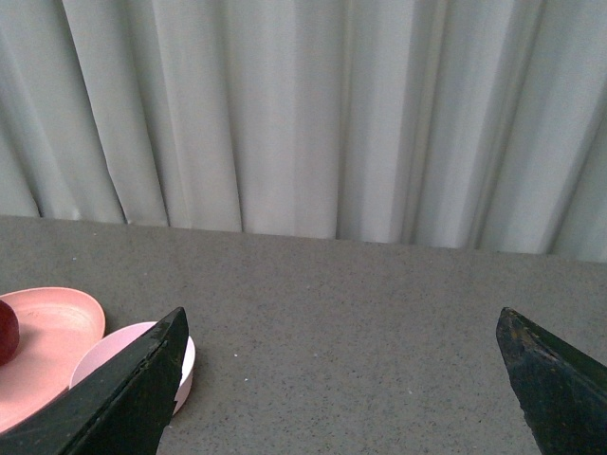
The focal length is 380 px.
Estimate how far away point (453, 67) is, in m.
0.552
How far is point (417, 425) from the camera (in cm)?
37.7
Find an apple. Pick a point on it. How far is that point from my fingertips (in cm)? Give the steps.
Where the fingertips would meet: pixel (333, 316), depth ≈ 10.0 cm
Apple: pixel (6, 332), depth ≈ 43.7 cm
Forward = object depth - fingertip depth = 43.7 - 10.0 = 33.7 cm
Right of the fingertips ≈ -35.6 cm
Down from the fingertips ≈ 9.5 cm
Total distance = sqrt(forward^2 + right^2 + down^2) = sqrt(33.7^2 + (-35.6)^2 + 9.5^2) = 49.9 cm
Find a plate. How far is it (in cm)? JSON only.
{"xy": [47, 332], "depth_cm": 48.3}
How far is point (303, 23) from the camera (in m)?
0.502
